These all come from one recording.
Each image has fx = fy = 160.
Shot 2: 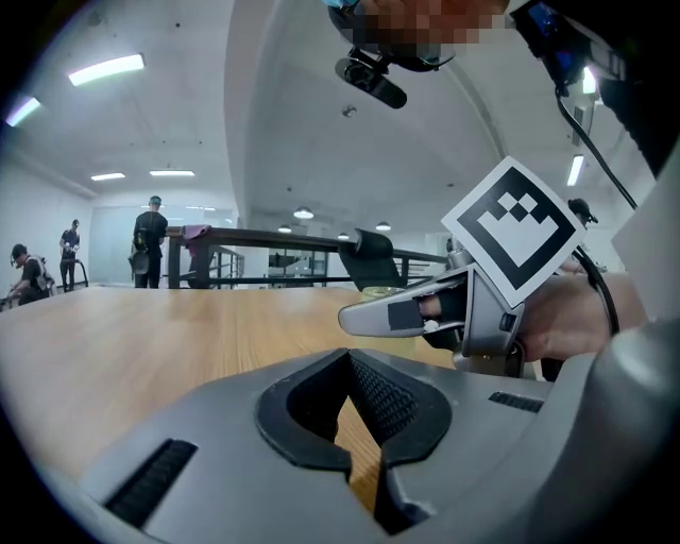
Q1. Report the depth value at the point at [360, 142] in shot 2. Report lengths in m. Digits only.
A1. 2.70

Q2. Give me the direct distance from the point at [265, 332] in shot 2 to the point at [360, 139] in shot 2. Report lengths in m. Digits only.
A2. 3.59

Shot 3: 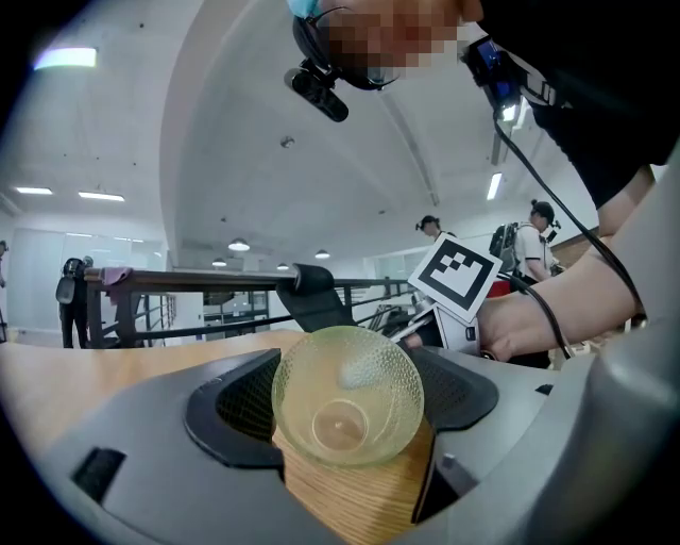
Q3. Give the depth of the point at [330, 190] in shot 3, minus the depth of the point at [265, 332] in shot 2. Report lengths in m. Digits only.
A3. 3.34

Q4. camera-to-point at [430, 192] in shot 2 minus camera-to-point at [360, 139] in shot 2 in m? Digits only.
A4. 1.75

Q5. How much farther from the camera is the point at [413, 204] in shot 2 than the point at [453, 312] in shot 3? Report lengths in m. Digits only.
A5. 4.90

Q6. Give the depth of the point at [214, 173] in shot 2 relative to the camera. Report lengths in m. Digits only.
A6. 3.06

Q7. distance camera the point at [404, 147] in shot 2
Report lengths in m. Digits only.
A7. 2.72

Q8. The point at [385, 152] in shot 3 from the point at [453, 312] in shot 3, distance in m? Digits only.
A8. 3.56

